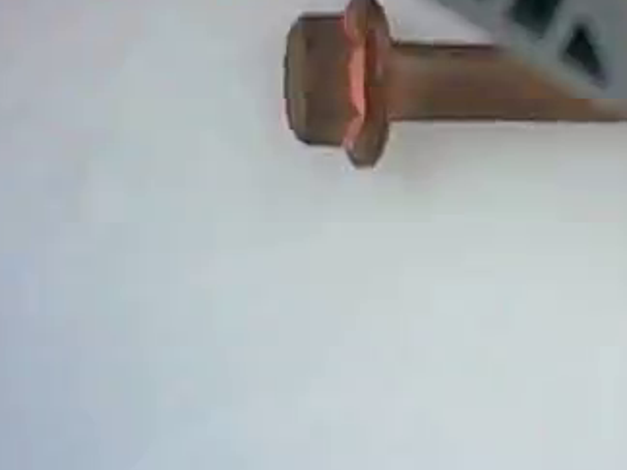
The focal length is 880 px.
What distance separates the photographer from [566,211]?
0.222 m

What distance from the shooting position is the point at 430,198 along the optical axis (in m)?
0.231

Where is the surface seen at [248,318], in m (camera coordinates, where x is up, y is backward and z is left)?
(-0.022, -0.229, 0.017)

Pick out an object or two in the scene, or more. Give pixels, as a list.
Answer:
- copper bolt (527, 82)

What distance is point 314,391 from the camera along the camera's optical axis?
0.229 meters

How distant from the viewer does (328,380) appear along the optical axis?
0.751ft

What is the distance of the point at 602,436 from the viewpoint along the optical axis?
21.0 cm

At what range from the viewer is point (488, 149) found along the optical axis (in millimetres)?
229

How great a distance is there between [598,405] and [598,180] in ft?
0.186

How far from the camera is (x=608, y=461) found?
208mm

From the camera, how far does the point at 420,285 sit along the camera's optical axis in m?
0.229

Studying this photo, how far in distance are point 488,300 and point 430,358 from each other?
2.1cm

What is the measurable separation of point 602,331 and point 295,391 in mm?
80

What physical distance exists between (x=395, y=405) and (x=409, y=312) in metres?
0.024

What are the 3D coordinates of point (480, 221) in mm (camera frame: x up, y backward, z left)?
(4, -227, -44)
